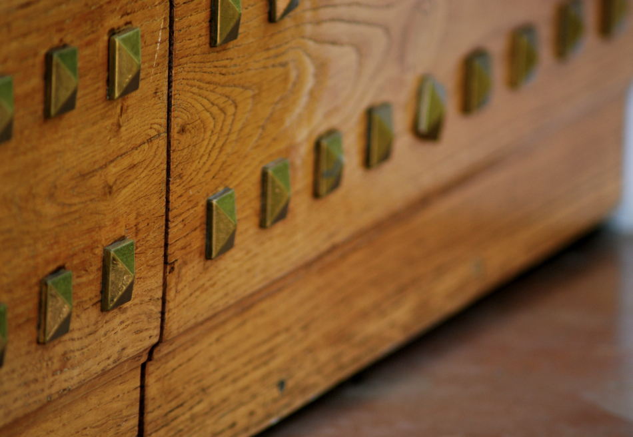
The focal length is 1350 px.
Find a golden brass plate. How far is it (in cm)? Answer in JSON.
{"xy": [55, 306], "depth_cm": 48.4}
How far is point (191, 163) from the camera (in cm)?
53.2
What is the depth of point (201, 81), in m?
0.524
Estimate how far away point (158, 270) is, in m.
0.533
